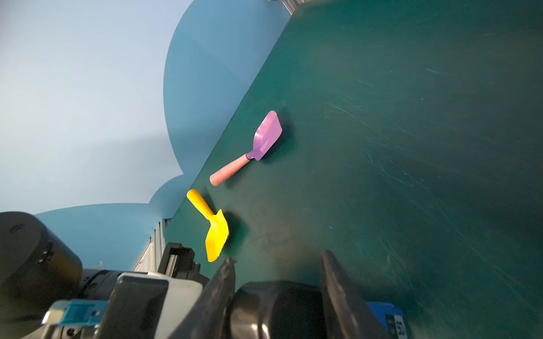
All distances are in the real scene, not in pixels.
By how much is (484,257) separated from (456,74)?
16.5cm

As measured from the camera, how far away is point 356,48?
1.016 ft

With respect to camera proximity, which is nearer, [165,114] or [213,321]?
[213,321]

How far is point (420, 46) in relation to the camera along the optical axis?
0.24 meters

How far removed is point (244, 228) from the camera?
1.109 ft

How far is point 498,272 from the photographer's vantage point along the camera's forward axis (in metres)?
0.14

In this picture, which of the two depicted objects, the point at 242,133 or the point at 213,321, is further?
the point at 242,133

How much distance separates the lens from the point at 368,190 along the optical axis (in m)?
0.22

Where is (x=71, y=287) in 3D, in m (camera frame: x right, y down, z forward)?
(-0.143, 0.088, 0.135)

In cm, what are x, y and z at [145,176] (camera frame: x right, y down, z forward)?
(-35.8, 5.9, 53.1)

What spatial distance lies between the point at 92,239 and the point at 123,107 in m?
0.37

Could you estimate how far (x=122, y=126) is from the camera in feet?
1.50

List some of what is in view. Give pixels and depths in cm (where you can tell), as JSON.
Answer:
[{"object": "purple scoop", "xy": [262, 140], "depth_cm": 36.8}, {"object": "blue lid", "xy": [385, 318]}, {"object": "yellow scoop", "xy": [215, 232], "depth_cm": 37.1}]

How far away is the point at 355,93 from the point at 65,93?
22.00 inches

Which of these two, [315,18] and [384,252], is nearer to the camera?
[384,252]

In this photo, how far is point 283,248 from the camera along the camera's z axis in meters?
0.27

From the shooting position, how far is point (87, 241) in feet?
1.73

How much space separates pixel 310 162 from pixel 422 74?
0.554 ft
